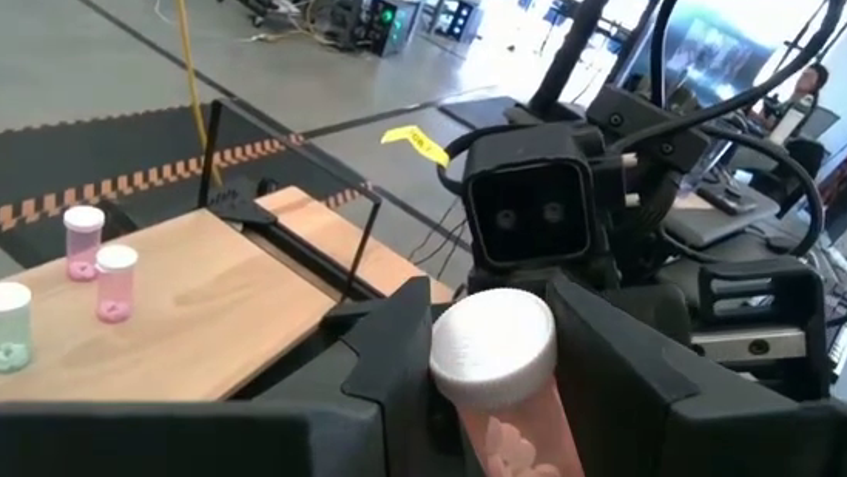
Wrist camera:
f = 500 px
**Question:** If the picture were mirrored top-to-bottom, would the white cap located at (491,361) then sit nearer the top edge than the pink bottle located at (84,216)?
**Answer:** Yes.

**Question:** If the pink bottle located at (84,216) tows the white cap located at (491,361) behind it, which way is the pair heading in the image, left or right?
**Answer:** Left.

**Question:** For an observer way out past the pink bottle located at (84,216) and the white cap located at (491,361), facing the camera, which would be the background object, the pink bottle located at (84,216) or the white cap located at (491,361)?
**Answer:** The white cap.

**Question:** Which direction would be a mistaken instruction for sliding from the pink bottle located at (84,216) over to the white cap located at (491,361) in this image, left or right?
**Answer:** Left.

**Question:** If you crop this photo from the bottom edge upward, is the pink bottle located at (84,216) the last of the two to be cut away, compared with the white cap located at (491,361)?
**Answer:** Yes.

